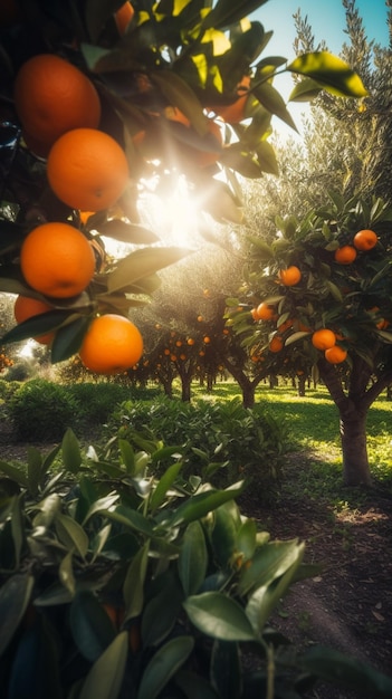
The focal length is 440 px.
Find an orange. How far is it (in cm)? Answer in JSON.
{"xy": [54, 101], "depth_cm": 37.3}
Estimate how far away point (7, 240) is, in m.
0.418
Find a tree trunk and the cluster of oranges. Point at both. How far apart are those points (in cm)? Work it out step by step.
Tree trunk: pixel (351, 420), depth: about 239.8 cm
Cluster of oranges: pixel (78, 188), depth: about 38.7 cm
Difference across the image: about 109.3 cm
Depth difference = 239.8 - 38.7 = 201.1 cm
Total distance = sqrt(difference across the image^2 + depth difference^2) = sqrt(109.3^2 + 201.1^2) = 228.9 cm
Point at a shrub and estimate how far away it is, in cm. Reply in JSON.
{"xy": [210, 437], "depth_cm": 217.8}
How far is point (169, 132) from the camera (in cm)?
41.2
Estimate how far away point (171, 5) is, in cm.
39.5
